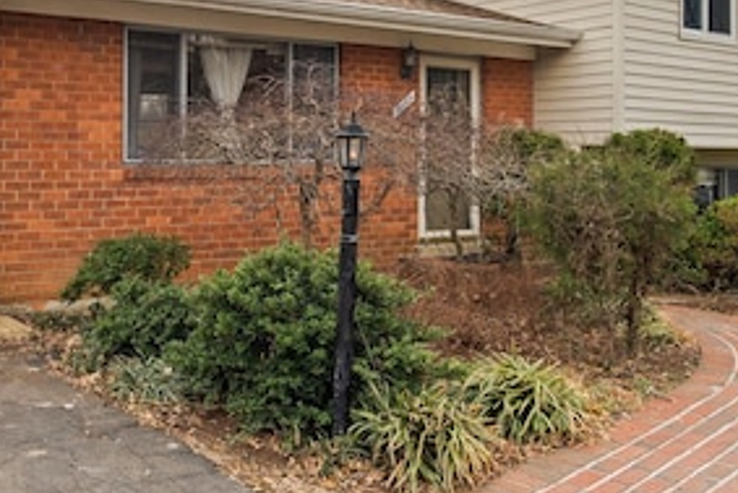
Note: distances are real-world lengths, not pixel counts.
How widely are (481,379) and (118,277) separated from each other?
9.78 ft

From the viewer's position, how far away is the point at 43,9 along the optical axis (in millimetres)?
6722

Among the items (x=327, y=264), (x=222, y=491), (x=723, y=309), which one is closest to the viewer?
(x=222, y=491)

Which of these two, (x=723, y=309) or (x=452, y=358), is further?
(x=723, y=309)

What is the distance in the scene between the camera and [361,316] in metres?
4.44

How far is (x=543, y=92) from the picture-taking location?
1132 cm

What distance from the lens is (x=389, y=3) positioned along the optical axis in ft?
32.2

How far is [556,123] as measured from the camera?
36.6 ft

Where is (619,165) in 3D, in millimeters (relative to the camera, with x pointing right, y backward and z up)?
(1709, -6372, 586)

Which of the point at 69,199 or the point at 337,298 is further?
the point at 69,199

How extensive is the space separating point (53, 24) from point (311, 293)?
3.97m

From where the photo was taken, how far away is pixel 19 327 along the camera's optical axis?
624cm

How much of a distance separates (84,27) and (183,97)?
3.86ft

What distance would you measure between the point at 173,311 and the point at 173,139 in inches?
103

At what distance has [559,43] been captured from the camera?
10.7 meters

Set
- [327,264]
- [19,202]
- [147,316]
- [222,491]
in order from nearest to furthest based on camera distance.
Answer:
1. [222,491]
2. [327,264]
3. [147,316]
4. [19,202]

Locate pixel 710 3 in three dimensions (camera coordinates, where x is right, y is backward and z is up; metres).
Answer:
(4.37, -11.84, 3.19)

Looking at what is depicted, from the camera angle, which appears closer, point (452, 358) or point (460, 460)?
point (460, 460)

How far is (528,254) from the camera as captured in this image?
7.25 metres

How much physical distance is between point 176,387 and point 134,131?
10.9ft

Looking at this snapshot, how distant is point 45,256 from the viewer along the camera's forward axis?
7.07 metres

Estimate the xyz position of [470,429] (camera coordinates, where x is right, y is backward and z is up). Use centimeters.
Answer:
(46, -443, -87)

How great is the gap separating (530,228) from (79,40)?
3997 mm
